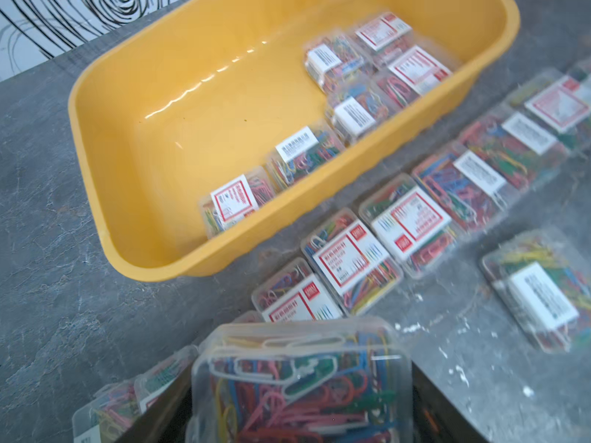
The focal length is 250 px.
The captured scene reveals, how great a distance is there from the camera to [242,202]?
8.73 inches

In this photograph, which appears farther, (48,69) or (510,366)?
(48,69)

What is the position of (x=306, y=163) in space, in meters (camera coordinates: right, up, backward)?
(0.010, 0.049, -0.226)

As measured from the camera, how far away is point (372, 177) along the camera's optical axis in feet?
0.779

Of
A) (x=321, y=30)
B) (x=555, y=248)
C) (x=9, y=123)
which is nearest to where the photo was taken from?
(x=555, y=248)

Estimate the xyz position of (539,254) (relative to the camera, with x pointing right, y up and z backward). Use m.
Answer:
(0.169, -0.021, -0.165)

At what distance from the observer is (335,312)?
177 millimetres

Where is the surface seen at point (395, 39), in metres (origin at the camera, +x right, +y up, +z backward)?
(0.104, 0.176, -0.255)

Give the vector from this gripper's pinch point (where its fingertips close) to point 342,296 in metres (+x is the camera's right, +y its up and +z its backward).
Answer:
(0.031, 0.000, -0.086)

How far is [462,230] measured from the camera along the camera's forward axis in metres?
0.182

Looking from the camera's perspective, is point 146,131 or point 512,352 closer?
point 512,352

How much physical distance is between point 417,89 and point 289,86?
0.454 feet

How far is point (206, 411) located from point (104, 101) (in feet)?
1.015

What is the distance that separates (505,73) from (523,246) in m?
0.185

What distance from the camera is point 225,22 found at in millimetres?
286

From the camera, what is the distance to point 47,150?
1.113 feet

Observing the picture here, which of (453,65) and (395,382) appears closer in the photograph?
(395,382)

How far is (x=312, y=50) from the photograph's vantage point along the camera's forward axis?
0.882 ft

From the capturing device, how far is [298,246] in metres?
0.228

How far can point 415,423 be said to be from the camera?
0.202ft

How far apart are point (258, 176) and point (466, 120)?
8.22 inches

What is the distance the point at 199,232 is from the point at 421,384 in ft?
0.737

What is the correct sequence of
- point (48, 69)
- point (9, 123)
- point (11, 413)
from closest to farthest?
1. point (11, 413)
2. point (9, 123)
3. point (48, 69)

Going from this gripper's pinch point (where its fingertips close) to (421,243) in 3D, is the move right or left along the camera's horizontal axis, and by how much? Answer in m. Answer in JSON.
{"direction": "right", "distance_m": 0.090}

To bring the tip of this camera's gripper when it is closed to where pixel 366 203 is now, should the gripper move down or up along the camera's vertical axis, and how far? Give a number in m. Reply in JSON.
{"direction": "up", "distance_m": 0.065}

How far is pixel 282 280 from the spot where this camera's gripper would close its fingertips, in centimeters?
10.3

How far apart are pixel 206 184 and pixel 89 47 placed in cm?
35.2
